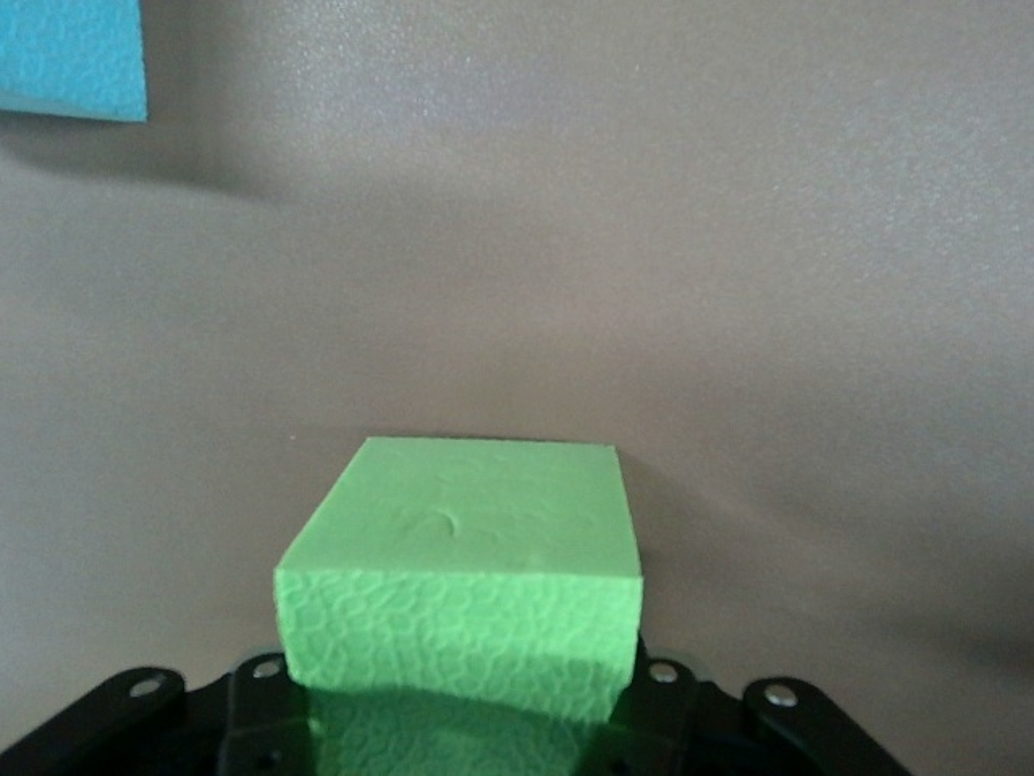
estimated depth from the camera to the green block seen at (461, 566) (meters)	0.10
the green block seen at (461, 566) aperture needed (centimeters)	6
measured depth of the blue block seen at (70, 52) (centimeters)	13
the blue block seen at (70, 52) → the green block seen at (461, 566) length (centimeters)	13
